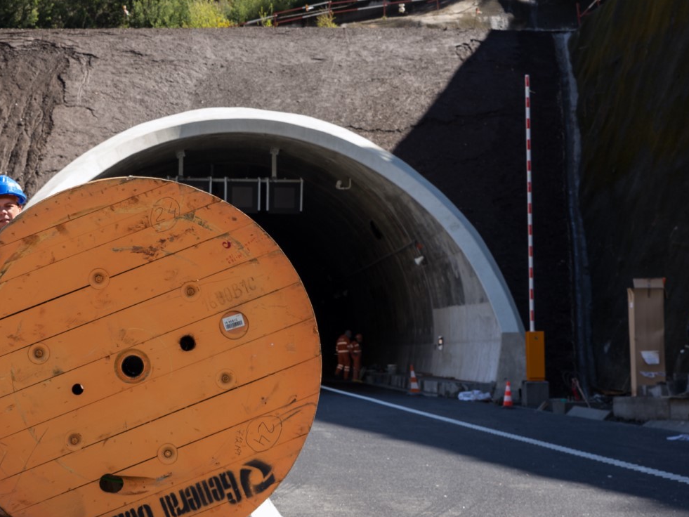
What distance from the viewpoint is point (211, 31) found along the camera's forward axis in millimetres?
26425

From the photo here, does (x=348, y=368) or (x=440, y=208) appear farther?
(x=348, y=368)

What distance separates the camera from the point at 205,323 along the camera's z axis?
17.5 ft

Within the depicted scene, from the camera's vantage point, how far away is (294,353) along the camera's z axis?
538 centimetres

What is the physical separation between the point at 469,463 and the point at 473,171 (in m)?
15.0

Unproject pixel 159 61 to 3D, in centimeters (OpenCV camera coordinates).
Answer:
(-419, -447, 2536)

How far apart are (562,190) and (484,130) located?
6.85 ft

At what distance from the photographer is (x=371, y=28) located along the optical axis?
2736 cm

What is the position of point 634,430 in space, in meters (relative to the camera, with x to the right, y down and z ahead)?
(3.39, 2.02, 13.45)

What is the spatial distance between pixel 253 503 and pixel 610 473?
4.36 meters

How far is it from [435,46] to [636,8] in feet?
15.0

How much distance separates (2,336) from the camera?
514cm

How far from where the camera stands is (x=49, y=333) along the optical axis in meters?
5.19

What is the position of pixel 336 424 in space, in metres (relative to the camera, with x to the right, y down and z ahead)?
(-0.10, 2.03, 13.75)

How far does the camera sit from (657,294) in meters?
16.9

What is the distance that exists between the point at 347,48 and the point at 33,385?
2177 cm

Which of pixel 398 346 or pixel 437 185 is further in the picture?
pixel 398 346

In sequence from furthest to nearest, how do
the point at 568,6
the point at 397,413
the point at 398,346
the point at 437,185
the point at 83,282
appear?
the point at 568,6 > the point at 398,346 > the point at 437,185 > the point at 397,413 > the point at 83,282

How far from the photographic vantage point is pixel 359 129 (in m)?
24.1

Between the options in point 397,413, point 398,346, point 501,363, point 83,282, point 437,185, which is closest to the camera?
point 83,282

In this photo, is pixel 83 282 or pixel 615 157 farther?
pixel 615 157

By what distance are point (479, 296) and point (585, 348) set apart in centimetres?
256

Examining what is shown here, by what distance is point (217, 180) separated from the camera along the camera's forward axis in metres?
23.6
